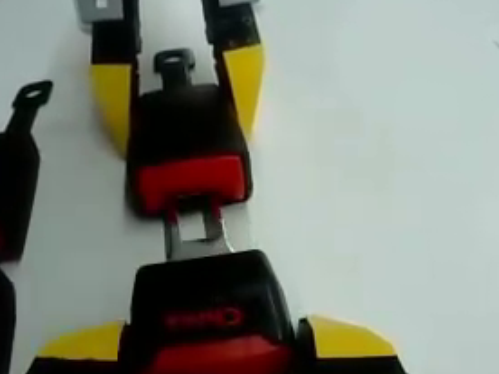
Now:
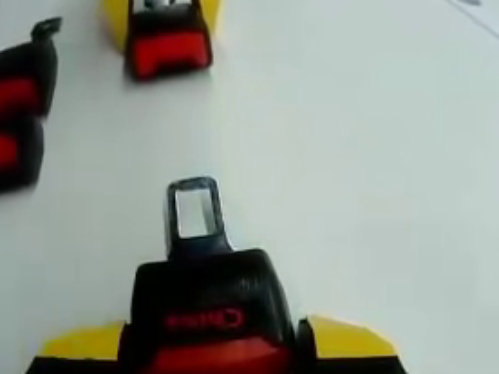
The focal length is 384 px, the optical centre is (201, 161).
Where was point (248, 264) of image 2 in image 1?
on the gripper
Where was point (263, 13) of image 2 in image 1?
[306, 78]
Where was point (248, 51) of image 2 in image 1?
[289, 145]
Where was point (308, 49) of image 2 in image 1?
[369, 143]
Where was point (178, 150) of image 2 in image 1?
hidden
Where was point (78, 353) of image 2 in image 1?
on the gripper
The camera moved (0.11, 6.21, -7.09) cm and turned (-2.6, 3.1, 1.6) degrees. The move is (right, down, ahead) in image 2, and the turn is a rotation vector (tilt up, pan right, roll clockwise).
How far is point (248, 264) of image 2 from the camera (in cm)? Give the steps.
Same point in image 1: it moves with the camera, so can't triangulate
Depth by eye ≈ 12.0 cm
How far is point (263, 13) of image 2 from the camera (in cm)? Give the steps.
Same point in image 1: (306, 78)
Lens distortion: too large to triangulate
Depth by eye ≈ 31.8 cm
